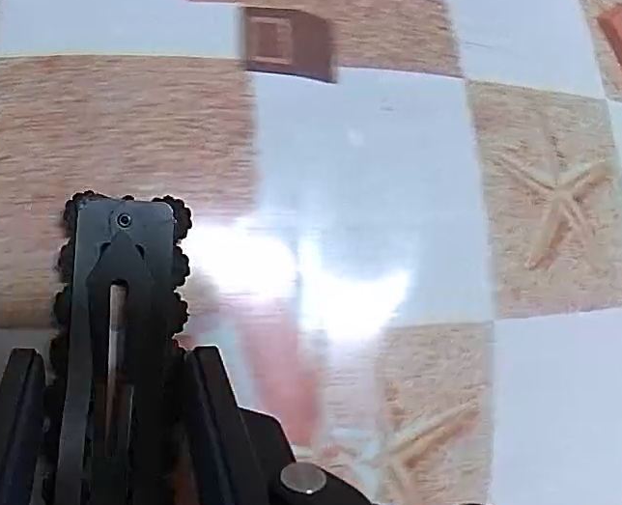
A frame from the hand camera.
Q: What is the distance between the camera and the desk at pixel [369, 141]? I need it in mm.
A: 152 mm.
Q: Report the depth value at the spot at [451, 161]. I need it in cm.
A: 15.9 cm.
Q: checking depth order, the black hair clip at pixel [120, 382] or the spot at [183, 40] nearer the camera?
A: The black hair clip at pixel [120, 382].
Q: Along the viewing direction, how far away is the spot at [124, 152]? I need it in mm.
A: 132 mm.
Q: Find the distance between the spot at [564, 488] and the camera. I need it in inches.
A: 6.2 in.
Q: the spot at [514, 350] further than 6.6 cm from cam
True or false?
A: True.
